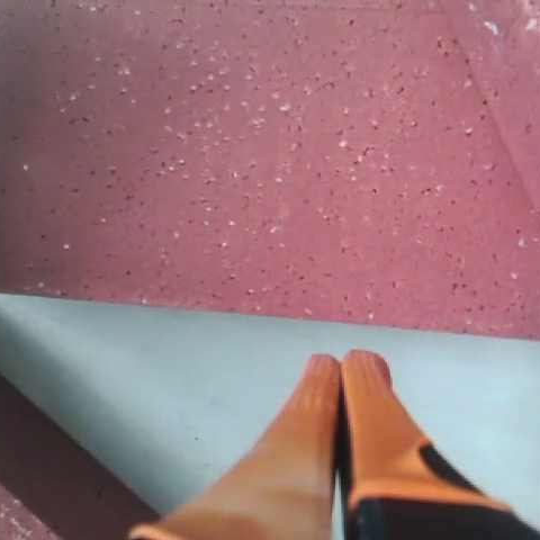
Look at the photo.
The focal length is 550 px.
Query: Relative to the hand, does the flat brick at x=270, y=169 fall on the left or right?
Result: Left.
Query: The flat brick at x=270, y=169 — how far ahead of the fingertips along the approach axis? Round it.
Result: 9 centimetres.
